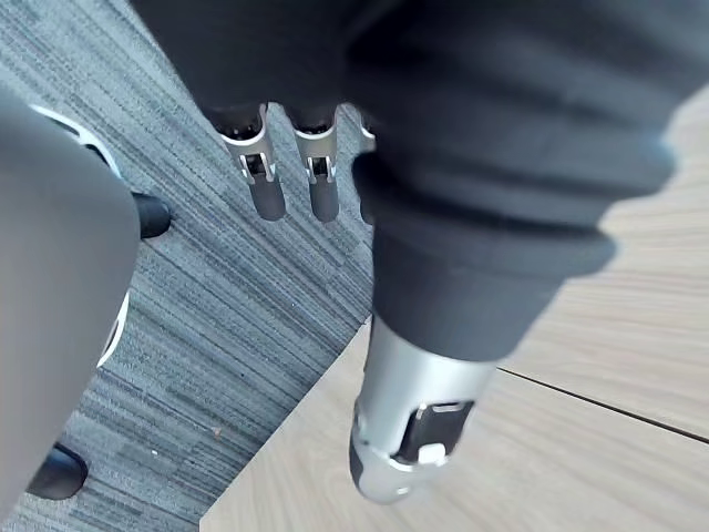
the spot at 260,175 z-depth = 14.5 cm
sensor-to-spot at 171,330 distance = 52.1 cm
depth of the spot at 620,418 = 26.9 cm
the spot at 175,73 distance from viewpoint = 50.8 cm
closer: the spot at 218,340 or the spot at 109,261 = the spot at 109,261
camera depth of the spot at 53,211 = 8.8 cm
